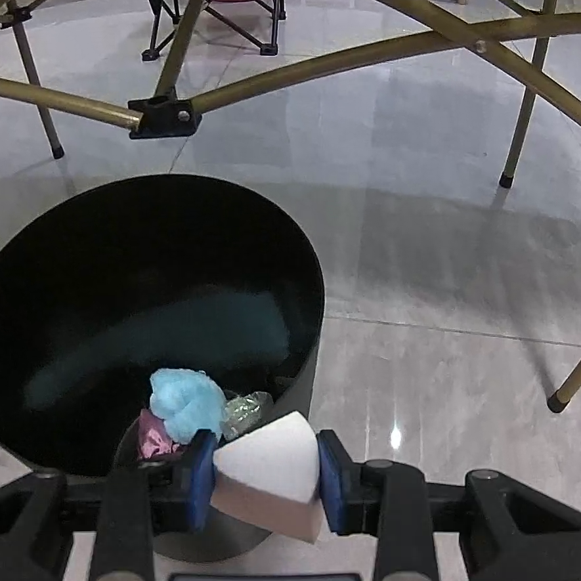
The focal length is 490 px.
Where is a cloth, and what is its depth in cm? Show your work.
Position in the image: (186, 399)
Endpoints: (149, 406), (224, 408)
Span in pixels = √((224 − 149)² + (408 − 406)²) = 75 px
Real span ≈ 7.4 cm
Distance = focal length × real span ÷ span in pixels = 490 × 7.4 ÷ 75 = 48.3 cm
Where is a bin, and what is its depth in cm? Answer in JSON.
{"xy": [142, 275], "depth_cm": 37.7}
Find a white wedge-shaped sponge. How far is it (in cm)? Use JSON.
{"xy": [266, 482], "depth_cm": 12.3}
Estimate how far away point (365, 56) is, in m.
0.253
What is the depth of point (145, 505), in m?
0.079
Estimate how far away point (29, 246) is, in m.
0.301
